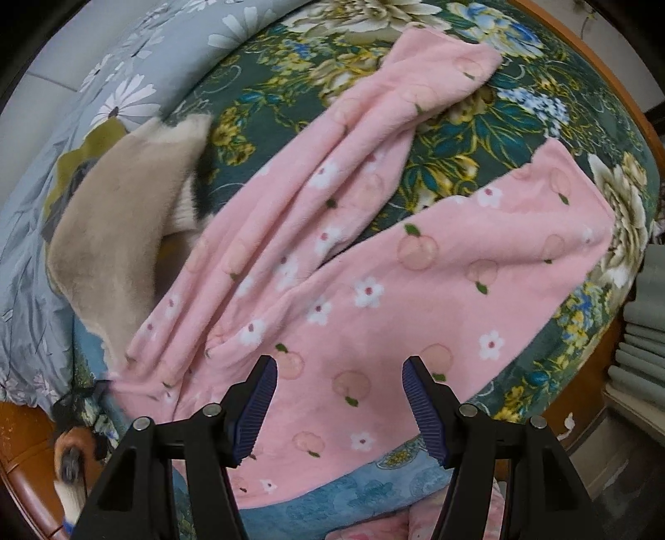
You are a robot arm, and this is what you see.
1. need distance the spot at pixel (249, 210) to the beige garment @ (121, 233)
166 mm
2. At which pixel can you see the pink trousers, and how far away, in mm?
(333, 266), 271 mm
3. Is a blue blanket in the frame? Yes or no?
Yes
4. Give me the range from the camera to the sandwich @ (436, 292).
No sandwich visible
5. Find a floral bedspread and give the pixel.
(457, 137)
